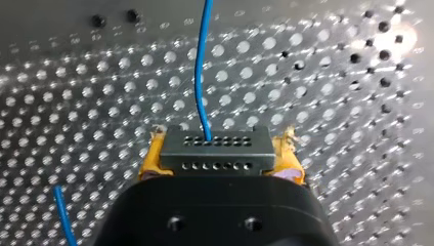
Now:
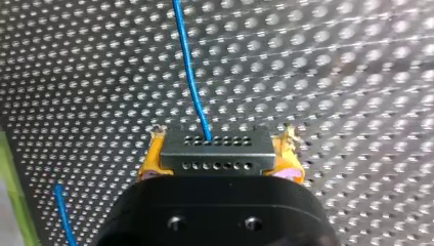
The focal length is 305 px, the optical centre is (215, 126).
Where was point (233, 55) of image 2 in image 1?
[29, 169]
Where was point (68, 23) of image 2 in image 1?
out of view
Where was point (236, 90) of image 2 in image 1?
[37, 200]
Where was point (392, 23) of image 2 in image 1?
hidden
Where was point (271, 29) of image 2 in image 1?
[58, 147]
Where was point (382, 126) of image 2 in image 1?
hidden
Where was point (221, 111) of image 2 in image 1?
[27, 219]
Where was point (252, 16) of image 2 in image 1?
[39, 135]
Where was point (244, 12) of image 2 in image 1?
[31, 131]
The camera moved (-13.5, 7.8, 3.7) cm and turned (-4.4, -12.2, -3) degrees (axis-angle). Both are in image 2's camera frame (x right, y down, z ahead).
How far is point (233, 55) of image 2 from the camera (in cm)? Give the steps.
Match in image 1: (29, 169)
Lens distortion: small
Corrected for the turn = (29, 169) rotated by (4.4, 12.2, 3) degrees = (109, 135)
Shift in x = 109 - 233 = -124 px
Pixels from centre = 109 - 215 = -106 px
Depth = (focal length * move right - pixels from centre * move ahead) / shift = (305 * (-13.5) - (-106) * 3.7) / (-124) = (-4117.5 - (-392.2)) / (-124) = -3725.3 / (-124) = 30.0 cm
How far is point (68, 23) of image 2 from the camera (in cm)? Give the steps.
Match in image 1: out of view, so can't triangulate
Estimated depth ~ 36.3 cm
